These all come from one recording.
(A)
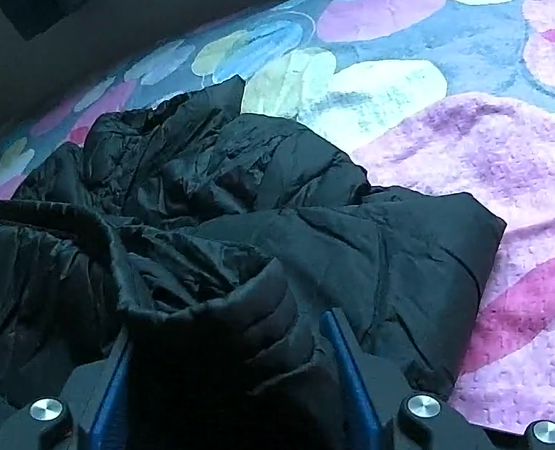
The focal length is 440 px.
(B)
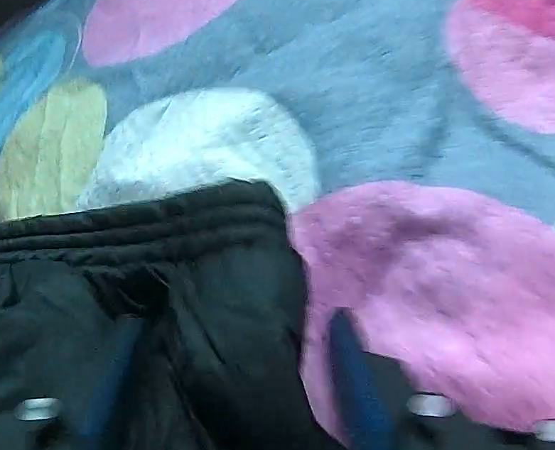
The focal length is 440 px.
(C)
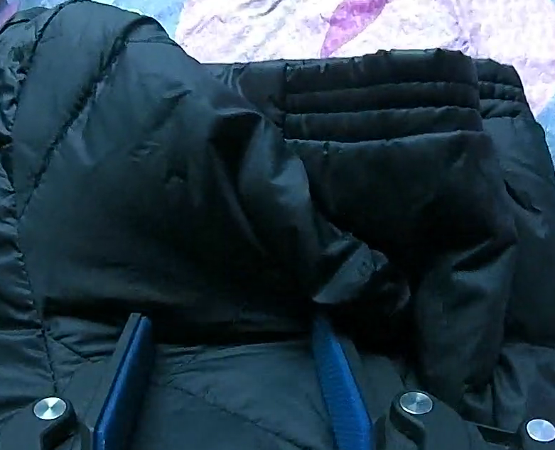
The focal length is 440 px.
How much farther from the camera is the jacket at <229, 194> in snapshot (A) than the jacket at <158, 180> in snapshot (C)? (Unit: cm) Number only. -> 14.5
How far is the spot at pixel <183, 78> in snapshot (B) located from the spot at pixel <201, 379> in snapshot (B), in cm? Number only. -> 14.1
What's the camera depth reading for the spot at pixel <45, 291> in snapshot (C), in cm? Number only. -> 12.4
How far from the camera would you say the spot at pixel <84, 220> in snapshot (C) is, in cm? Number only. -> 12.2
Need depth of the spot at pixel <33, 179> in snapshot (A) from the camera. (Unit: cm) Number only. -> 42.1
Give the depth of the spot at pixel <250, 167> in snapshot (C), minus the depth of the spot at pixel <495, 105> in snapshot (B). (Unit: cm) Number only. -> -2.3
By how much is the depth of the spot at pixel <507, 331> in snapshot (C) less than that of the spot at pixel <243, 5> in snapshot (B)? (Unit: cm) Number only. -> 10.2
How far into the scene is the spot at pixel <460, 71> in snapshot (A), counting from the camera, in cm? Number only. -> 26.8
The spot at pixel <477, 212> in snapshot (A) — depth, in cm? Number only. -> 17.2
